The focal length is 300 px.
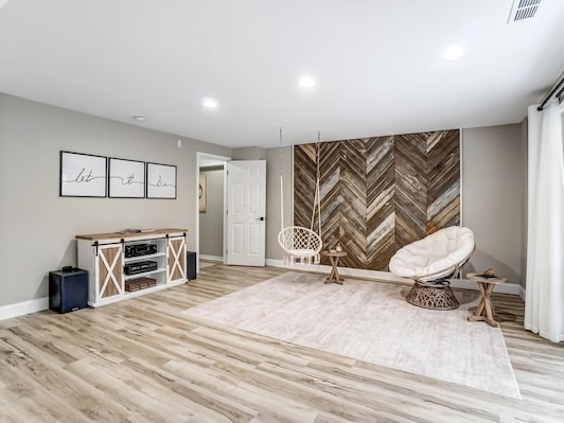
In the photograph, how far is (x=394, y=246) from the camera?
516 centimetres

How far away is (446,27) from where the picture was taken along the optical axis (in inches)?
79.4

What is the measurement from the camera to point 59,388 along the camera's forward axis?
2.19 metres

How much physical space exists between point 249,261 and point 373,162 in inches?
130

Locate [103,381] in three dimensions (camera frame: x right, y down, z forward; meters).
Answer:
(-1.30, 1.25, 2.26)

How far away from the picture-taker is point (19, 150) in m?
3.72

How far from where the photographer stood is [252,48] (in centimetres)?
243

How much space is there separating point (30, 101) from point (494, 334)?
5901mm

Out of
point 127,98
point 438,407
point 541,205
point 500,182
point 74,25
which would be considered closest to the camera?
point 438,407

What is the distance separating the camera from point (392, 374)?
88.1 inches

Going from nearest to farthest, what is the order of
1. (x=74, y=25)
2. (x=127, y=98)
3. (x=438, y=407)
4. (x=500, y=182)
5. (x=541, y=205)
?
(x=438, y=407)
(x=74, y=25)
(x=541, y=205)
(x=127, y=98)
(x=500, y=182)

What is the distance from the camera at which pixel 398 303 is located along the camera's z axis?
3.91m

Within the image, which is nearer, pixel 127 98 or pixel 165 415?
pixel 165 415

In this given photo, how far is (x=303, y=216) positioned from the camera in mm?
6161

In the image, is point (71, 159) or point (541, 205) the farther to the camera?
point (71, 159)

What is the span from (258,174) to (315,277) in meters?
2.52

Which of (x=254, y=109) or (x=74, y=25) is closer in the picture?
(x=74, y=25)

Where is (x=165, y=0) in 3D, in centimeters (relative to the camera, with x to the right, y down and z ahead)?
(-71, -131, 190)

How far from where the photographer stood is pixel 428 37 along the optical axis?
2.16 meters

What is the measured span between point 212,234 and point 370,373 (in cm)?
555

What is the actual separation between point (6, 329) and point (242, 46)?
12.2 ft

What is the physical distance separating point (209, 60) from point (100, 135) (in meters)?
2.65

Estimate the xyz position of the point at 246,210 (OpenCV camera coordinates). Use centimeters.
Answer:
(-75, -2, 655)
